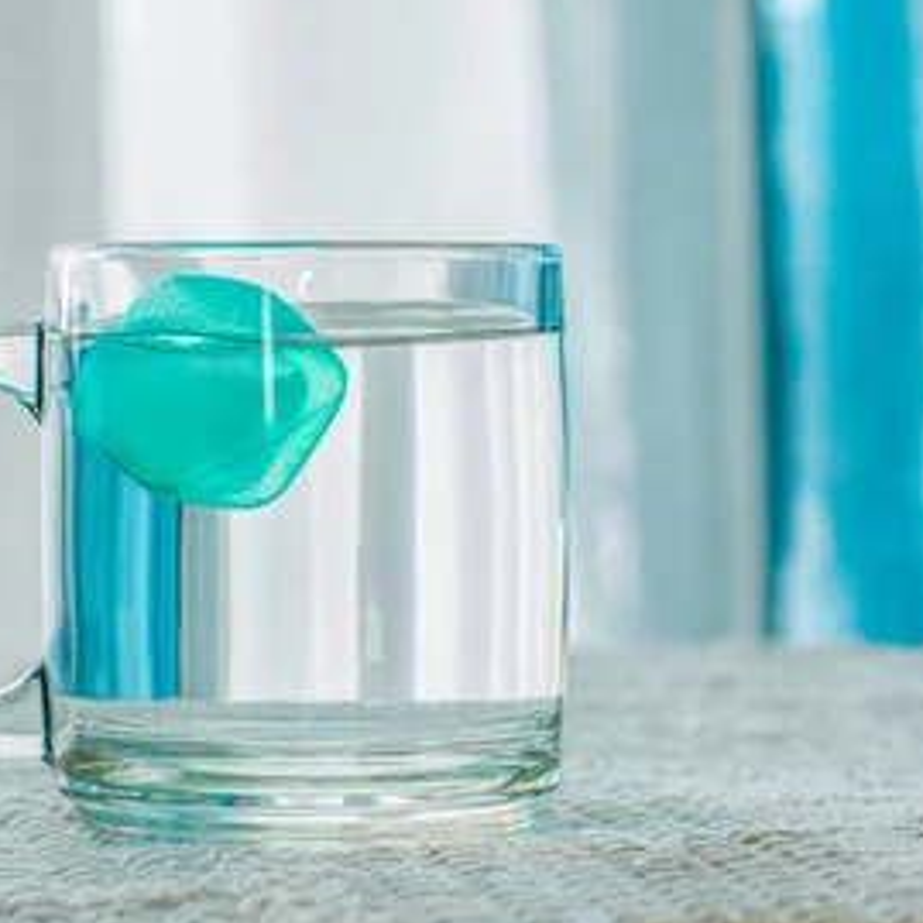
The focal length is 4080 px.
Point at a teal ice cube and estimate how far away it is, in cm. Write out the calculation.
Pixel: (211, 392)
Edge pixels: (73, 382), (344, 399)
Span in pixels = √((344 − 73)² + (399 − 382)²) = 272 px
Real span ≈ 4.1 cm
Distance = focal length × real span / span in pixels = 4080 × 4.1 / 272 = 61.5 cm
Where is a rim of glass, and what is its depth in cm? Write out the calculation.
Pixel: (303, 248)
Edge pixels: (53, 248), (557, 248)
Span in pixels = 557 − 53 = 504 px
Real span ≈ 7.6 cm
Distance = focal length × real span / span in pixels = 4080 × 7.6 / 504 = 61.5 cm
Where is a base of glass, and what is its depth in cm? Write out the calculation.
Pixel: (303, 766)
Edge pixels: (53, 766), (557, 766)
Span in pixels = 557 − 53 = 504 px
Real span ≈ 7.7 cm
Distance = focal length × real span / span in pixels = 4080 × 7.7 / 504 = 62.3 cm
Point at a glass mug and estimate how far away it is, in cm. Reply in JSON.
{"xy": [259, 533], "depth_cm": 61.9}
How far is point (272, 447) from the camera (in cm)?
61.3
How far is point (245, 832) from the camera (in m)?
0.628
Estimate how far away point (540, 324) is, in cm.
64.2
